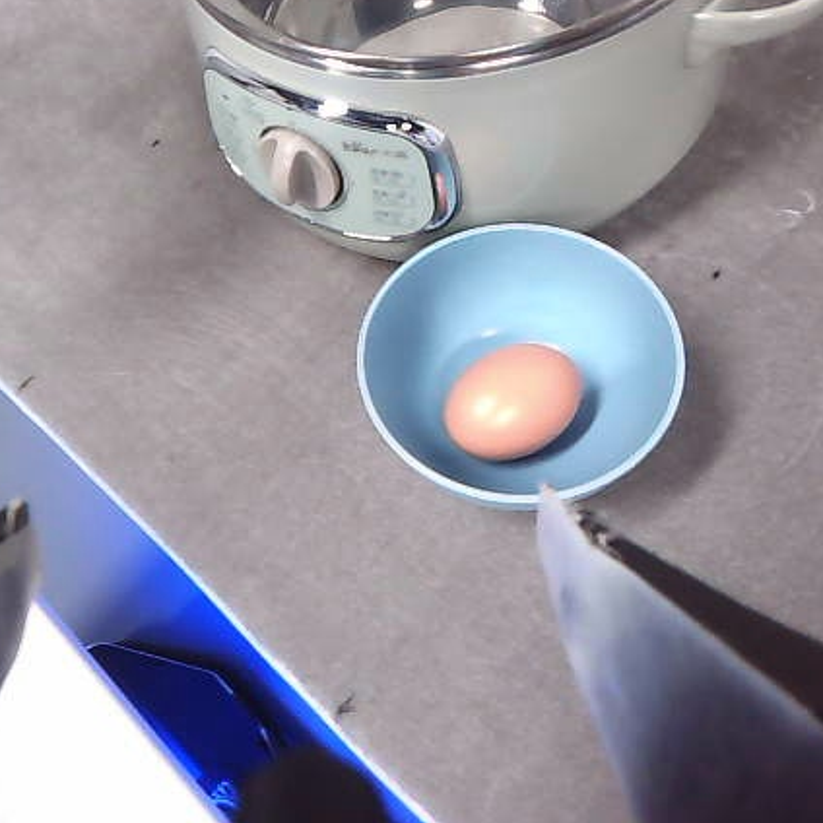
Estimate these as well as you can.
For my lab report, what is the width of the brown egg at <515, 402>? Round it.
About 6 cm.
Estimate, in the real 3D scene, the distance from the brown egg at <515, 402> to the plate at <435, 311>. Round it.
I get 6 cm.
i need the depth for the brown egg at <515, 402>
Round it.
Somewhere near 34 cm.
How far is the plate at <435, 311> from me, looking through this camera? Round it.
Somewhere near 37 cm.
